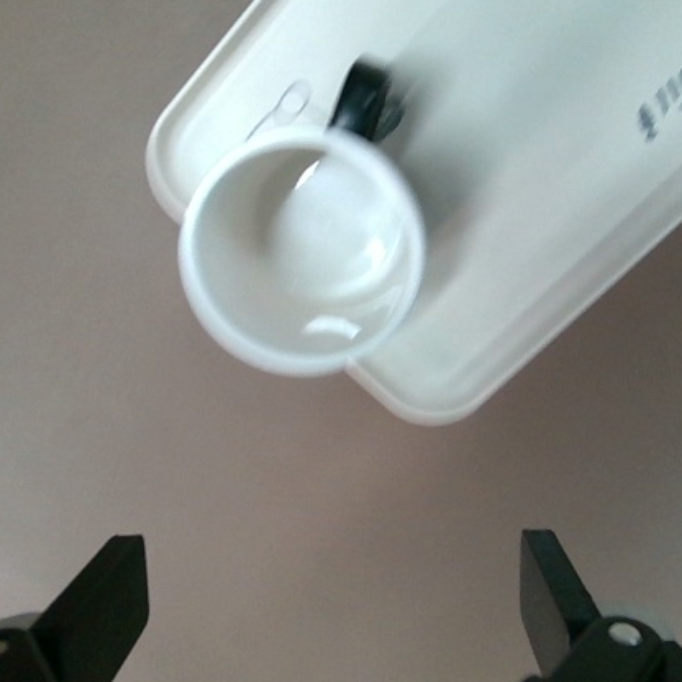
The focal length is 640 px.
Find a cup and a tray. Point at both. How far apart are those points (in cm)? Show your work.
Cup: at (302, 254), depth ≈ 32.6 cm
Tray: at (586, 153), depth ≈ 31.5 cm
Difference across the image ≈ 15.1 cm
Depth difference = 32.6 - 31.5 = 1.1 cm
Total distance = √(difference across the image² + depth difference²) = √(15.1² + 1.1²) = 15.1 cm
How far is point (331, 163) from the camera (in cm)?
31.7
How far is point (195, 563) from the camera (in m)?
0.394
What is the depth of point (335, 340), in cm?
27.5
